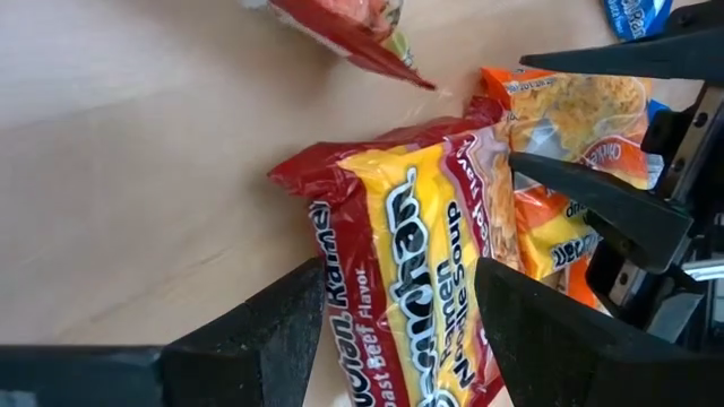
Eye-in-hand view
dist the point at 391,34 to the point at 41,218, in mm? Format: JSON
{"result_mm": 94}
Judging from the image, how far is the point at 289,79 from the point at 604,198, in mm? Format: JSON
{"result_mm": 143}
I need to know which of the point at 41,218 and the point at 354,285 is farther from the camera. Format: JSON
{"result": "point at 354,285"}
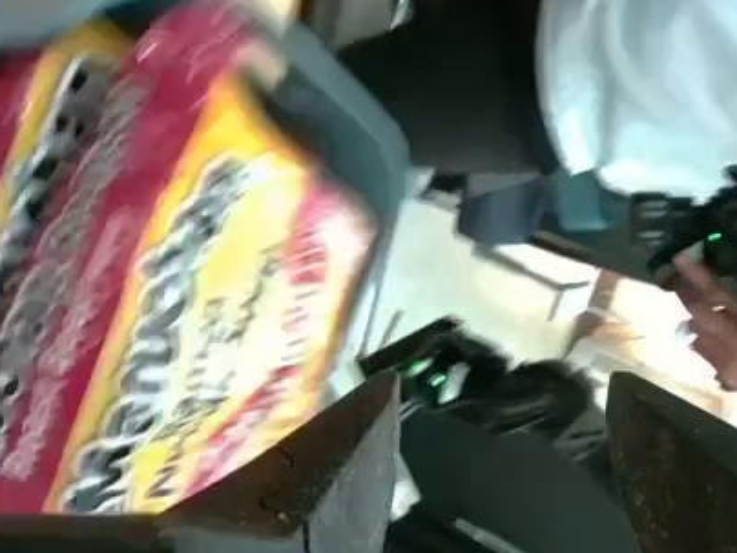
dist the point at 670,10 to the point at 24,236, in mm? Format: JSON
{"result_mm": 652}
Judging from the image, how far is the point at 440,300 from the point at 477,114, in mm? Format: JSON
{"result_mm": 1671}
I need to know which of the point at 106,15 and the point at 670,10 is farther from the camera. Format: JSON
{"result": "point at 670,10"}
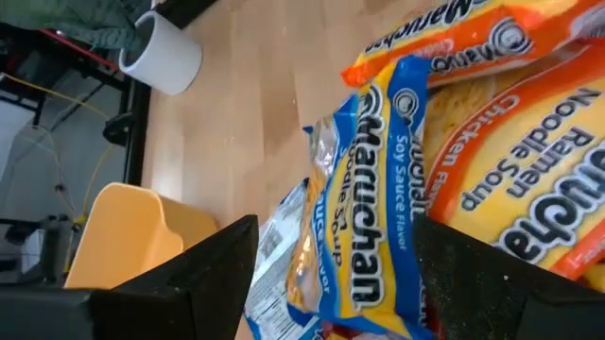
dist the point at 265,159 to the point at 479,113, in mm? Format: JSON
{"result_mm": 223}
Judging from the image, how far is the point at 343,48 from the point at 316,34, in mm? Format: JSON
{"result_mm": 48}
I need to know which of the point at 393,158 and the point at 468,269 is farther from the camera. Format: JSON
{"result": "point at 393,158"}
